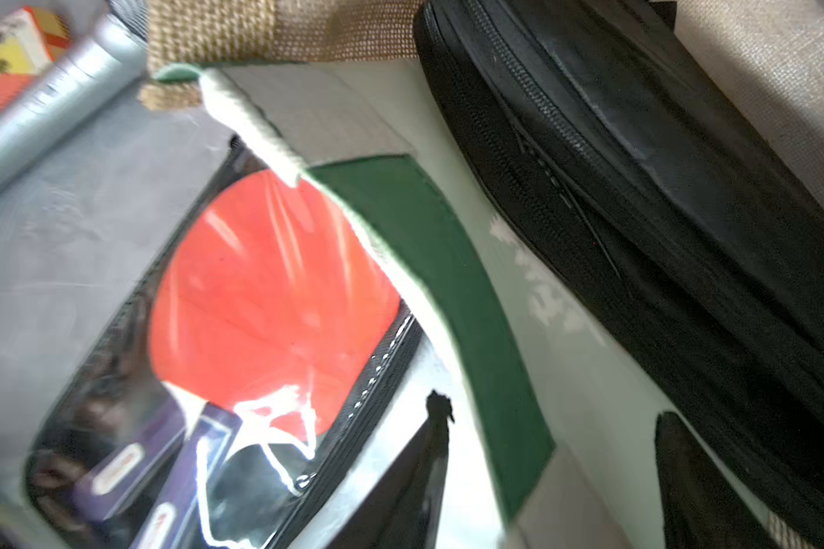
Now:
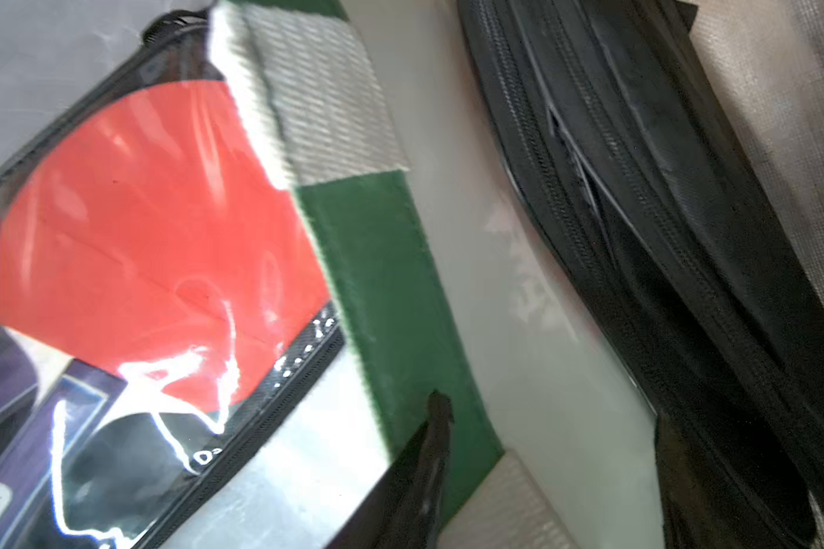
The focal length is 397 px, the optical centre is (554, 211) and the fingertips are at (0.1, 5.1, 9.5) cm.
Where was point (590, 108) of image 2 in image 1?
[550, 117]
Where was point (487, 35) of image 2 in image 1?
[444, 83]
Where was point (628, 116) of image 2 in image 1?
[590, 116]
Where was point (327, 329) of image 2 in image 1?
[384, 362]
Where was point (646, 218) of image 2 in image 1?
[624, 210]
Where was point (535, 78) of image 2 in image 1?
[497, 103]
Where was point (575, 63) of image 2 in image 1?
[528, 79]
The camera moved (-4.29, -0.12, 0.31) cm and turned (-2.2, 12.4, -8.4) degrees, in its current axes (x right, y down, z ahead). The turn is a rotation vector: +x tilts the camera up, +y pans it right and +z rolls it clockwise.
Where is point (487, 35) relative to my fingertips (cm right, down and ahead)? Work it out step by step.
Same point in image 1: (444, 83)
Lens distortion: small
Corrected for the turn = (444, 83) rotated by (2.2, -12.4, 8.4) degrees = (366, 31)
Shift in x = 366 - 487 = -121 px
Pixels from centre = 366 - 554 = -188 px
Depth = (focal length × move right - pixels from centre × move ahead) / shift = (397 × (-4.29) - (-188) × 0.31) / (-121) = (-1703.13 - (-58.28)) / (-121) = -1644.85 / (-121) = 13.6 cm
Right of the camera ≈ -2.3 cm
Down from the camera ≈ -5.6 cm
Offset = (right, down, depth) - fingertips = (-2.3, -5.6, 13.6) - (0.1, 5.1, 9.5) = (-2.4, -10.7, 4.1) cm
Would the fingertips close on that exact spot? no
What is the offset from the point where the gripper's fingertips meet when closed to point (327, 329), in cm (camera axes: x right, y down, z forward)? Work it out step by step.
Same point in image 1: (384, 362)
Lens distortion: small
Corrected for the turn = (384, 362) rotated by (2.2, -12.4, 8.4) degrees = (251, 328)
Shift in x = 251 - 327 = -76 px
Pixels from centre = 251 - 554 = -303 px
Depth = (focal length × move right - pixels from centre × move ahead) / shift = (397 × (-4.29) - (-303) × 0.31) / (-76) = (-1703.13 - (-93.93)) / (-76) = -1609.2 / (-76) = 21.2 cm
Right of the camera ≈ -12.1 cm
Down from the camera ≈ 5.9 cm
Offset = (right, down, depth) - fingertips = (-12.1, 5.9, 21.2) - (0.1, 5.1, 9.5) = (-12.2, 0.8, 11.7) cm
Would the fingertips close on that exact spot? no
